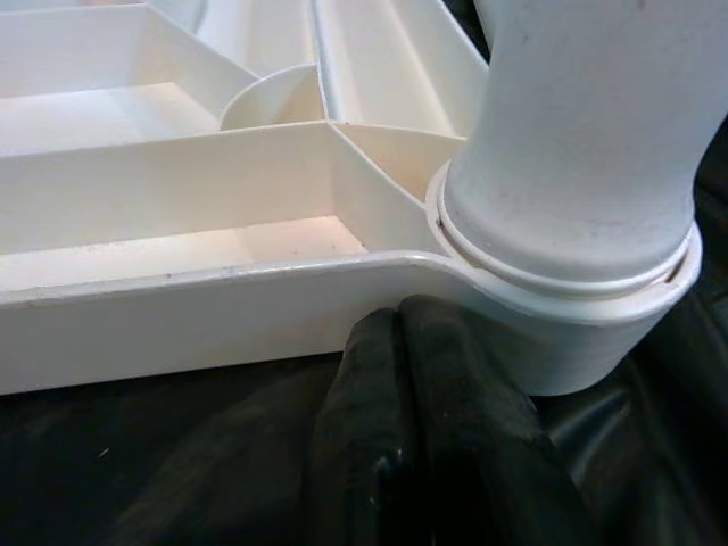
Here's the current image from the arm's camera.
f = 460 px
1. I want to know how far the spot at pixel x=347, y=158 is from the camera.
About 131 mm from the camera.
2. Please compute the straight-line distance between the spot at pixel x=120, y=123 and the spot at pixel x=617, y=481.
Straight line: 218 mm.
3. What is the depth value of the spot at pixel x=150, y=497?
Close to 95 mm.
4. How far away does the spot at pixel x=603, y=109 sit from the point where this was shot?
That's 63 mm.
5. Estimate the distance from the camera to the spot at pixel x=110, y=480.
I'd say 98 mm.
